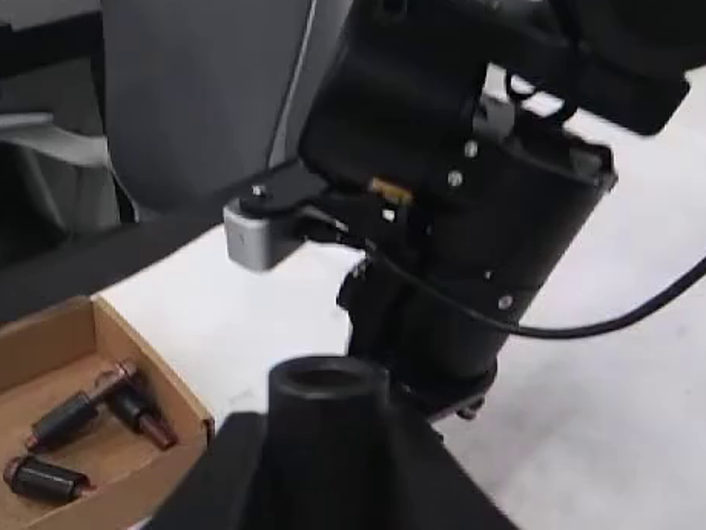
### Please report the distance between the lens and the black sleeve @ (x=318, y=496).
approximately 10.4 cm

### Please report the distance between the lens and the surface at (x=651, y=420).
approximately 43.7 cm

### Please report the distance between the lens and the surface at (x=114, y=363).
approximately 48.2 cm

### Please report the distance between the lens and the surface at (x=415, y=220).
approximately 28.8 cm

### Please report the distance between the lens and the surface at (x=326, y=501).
approximately 10.4 cm

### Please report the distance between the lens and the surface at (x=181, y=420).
approximately 40.9 cm

